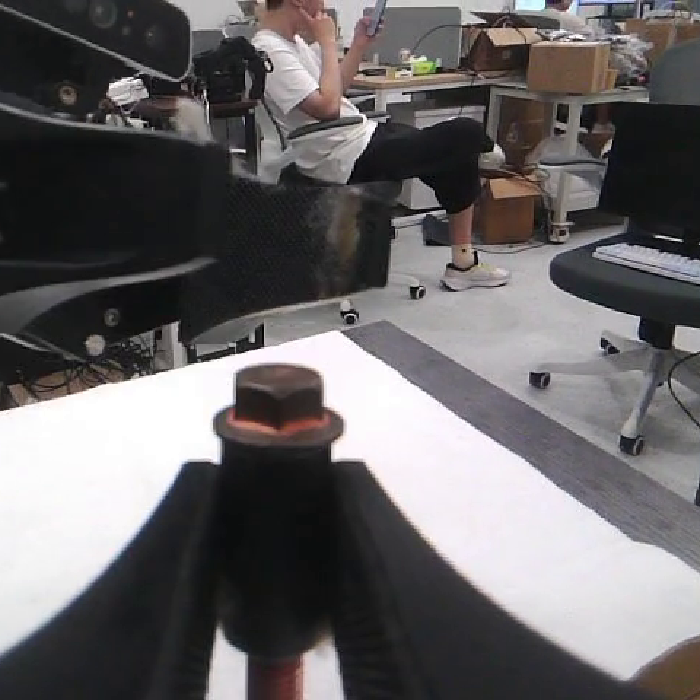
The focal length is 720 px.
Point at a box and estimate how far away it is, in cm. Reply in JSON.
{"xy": [562, 66], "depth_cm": 279.8}
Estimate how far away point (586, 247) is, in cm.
188.7
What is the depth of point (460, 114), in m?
3.269
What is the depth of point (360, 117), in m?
2.304
